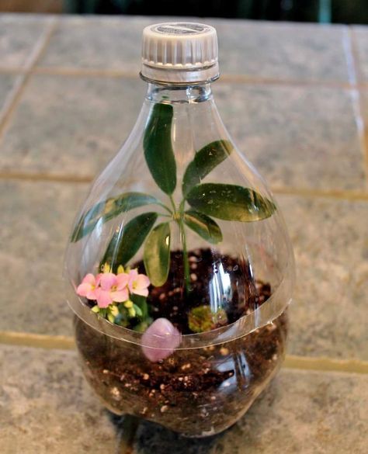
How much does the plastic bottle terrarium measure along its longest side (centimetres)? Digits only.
17.6
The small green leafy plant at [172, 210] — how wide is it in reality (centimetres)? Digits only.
7.8
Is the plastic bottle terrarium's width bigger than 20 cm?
no
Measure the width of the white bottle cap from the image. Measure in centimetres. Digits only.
3.0
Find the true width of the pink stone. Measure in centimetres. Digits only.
1.5
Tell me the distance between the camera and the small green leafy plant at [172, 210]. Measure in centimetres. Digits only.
42.6
